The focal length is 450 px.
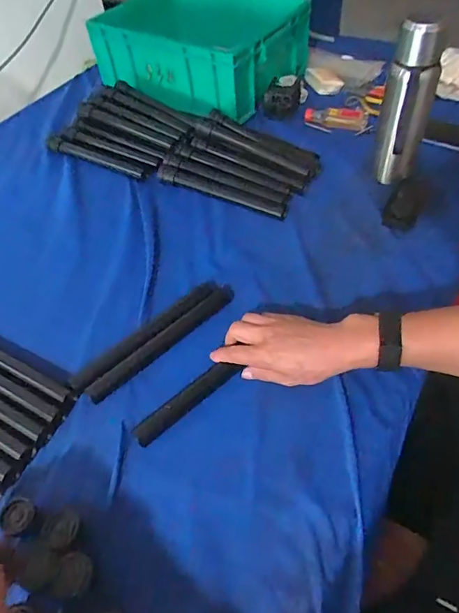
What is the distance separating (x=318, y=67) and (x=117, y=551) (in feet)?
3.615

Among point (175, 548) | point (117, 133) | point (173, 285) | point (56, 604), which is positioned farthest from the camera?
point (117, 133)

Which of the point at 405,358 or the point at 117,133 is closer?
the point at 405,358

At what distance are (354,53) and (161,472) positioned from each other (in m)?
1.187

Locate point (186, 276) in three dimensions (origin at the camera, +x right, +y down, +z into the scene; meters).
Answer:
(-0.077, -0.054, 0.809)

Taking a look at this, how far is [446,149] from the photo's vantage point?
0.887 meters

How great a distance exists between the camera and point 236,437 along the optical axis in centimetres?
51.0

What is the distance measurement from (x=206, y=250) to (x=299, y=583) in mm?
513

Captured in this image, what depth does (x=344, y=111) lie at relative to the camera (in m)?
0.966

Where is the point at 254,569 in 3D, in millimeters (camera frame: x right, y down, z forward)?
(24, 250, 432)

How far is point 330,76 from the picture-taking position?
1078mm

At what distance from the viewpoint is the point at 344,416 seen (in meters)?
0.506

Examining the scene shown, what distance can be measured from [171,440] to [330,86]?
2.987 feet

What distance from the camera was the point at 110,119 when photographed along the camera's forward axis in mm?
937

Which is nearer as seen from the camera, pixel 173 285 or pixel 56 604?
pixel 56 604

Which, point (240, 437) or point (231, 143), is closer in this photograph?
point (240, 437)

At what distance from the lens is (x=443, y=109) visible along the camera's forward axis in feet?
3.186

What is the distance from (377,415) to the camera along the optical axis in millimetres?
510

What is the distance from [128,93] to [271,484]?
0.868m

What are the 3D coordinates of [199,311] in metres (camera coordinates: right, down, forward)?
(-0.041, 0.007, 0.626)

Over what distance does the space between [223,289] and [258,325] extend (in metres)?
0.129

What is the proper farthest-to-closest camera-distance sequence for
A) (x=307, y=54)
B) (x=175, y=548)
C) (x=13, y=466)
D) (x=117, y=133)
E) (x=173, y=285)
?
(x=307, y=54) → (x=117, y=133) → (x=173, y=285) → (x=13, y=466) → (x=175, y=548)

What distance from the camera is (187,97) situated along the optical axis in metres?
0.992
